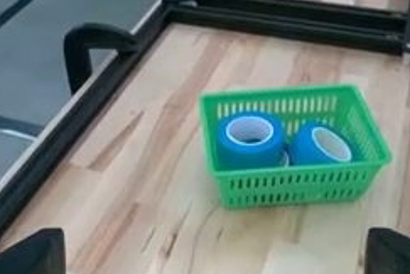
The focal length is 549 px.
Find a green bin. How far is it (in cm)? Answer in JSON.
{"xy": [292, 190], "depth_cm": 47.6}
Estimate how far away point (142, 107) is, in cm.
61.8
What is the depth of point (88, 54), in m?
0.691
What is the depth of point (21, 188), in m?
0.516
